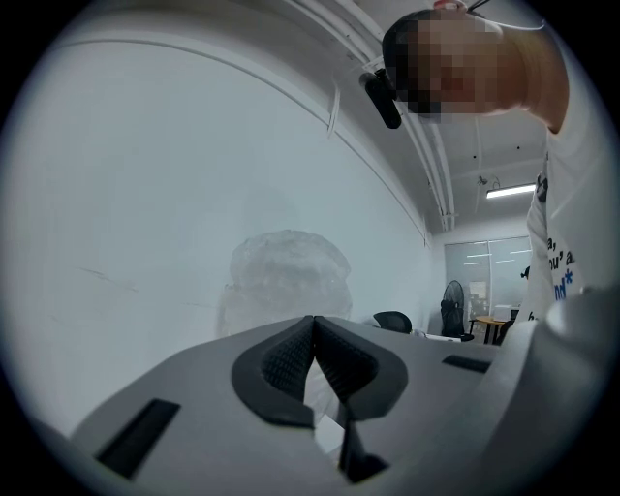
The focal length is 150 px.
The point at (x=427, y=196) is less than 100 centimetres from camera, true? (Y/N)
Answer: N
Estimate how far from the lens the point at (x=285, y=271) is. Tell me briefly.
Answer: Estimated at 22 centimetres.
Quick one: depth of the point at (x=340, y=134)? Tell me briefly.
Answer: It's roughly 78 centimetres from the lens.
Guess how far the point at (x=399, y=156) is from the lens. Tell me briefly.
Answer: 165 centimetres from the camera.
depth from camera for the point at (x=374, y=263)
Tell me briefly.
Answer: Estimated at 87 centimetres.
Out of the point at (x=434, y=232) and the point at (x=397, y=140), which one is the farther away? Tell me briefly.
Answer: The point at (x=434, y=232), it's more distant.
